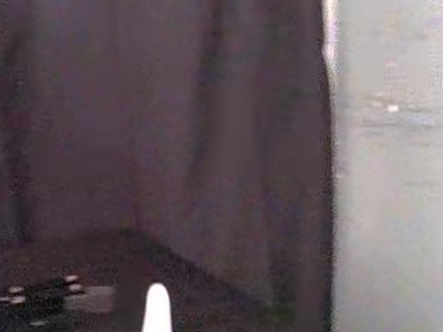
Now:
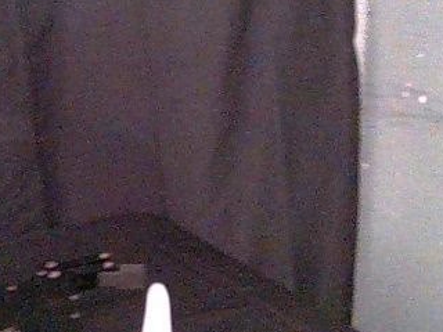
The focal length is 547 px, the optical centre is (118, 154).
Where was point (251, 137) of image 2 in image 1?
[225, 150]
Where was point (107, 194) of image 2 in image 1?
[81, 211]
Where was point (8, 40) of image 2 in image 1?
out of view
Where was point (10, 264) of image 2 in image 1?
out of view
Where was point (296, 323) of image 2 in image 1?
out of view
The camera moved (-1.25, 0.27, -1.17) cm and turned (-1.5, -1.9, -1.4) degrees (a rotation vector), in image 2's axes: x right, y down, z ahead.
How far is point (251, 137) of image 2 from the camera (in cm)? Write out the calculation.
Same point in image 1: (225, 150)
Lens distortion: small
Corrected for the turn = (225, 150) rotated by (1.5, 1.9, 1.4) degrees = (244, 138)
Disparity in x = 244 - 251 = -7 px, too small to triangulate
Depth: about 86.1 cm
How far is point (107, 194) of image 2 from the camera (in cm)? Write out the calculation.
Same point in image 1: (81, 211)
Lens distortion: small
Corrected for the turn = (81, 211) rotated by (1.5, 1.9, 1.4) degrees = (98, 196)
Disparity in x = 98 - 107 = -9 px, too small to triangulate
Depth: about 85.9 cm
